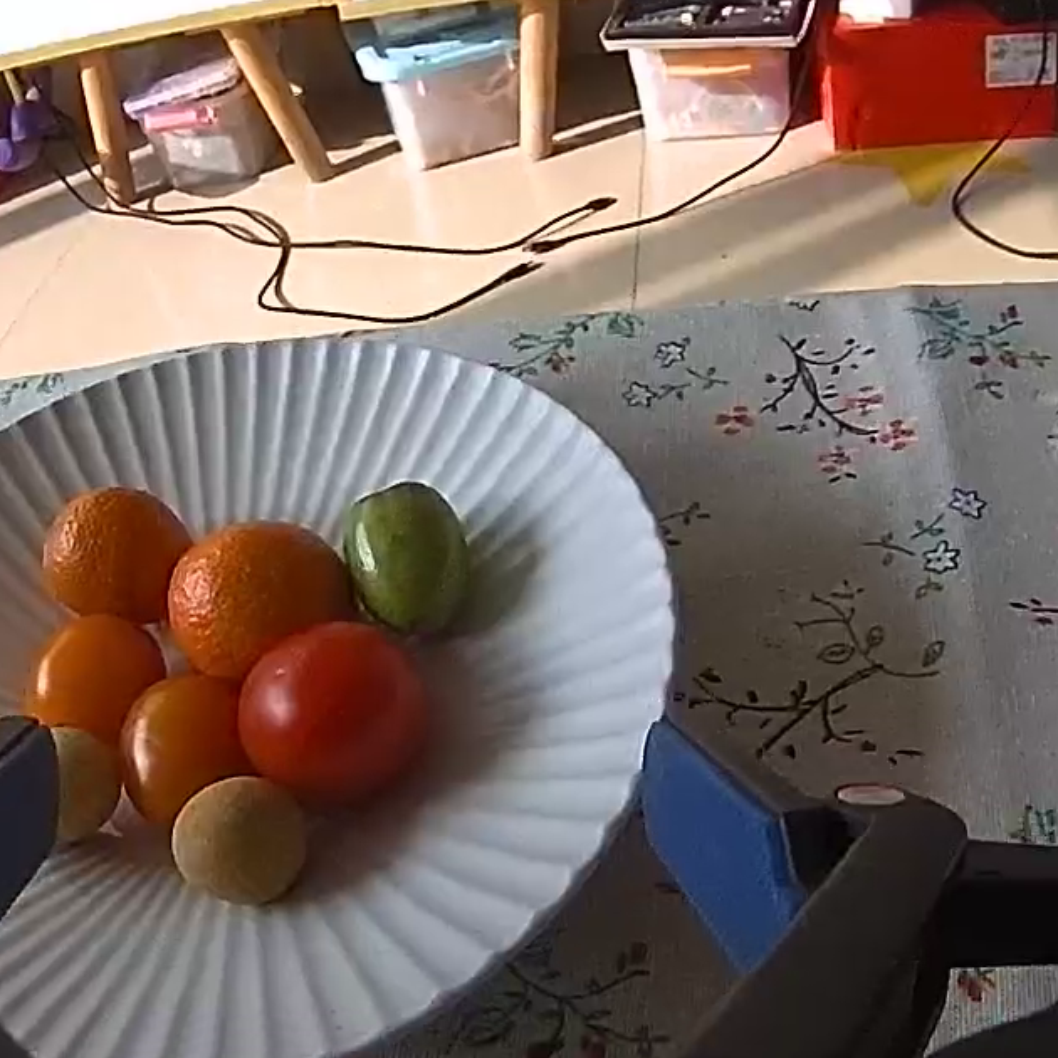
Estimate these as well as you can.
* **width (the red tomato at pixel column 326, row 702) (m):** 0.04
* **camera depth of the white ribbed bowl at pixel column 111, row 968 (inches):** 8
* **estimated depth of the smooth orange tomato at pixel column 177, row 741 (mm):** 244
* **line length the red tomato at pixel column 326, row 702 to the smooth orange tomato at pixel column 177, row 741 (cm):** 4
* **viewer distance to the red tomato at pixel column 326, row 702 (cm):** 23
